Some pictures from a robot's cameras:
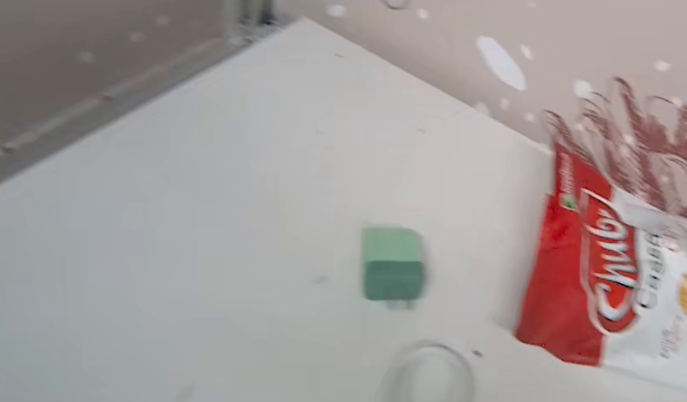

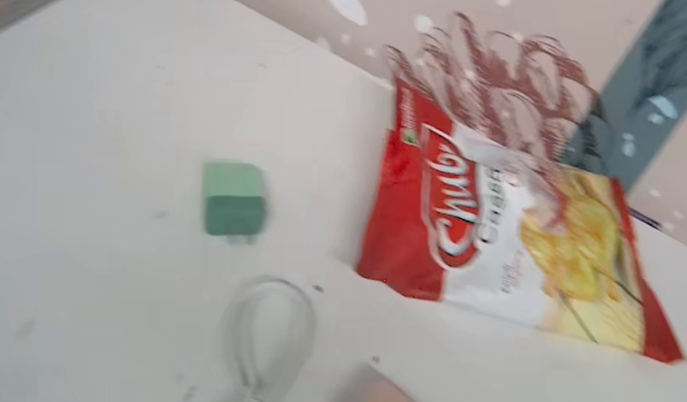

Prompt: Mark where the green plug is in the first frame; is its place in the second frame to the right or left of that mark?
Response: left

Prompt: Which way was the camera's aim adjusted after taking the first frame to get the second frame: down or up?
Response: down

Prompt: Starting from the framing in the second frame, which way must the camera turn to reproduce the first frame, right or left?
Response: left

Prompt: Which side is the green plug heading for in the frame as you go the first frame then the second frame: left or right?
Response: left

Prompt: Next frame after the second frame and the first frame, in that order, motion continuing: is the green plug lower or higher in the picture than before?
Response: lower

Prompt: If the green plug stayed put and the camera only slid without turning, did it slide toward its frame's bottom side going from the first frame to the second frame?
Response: yes

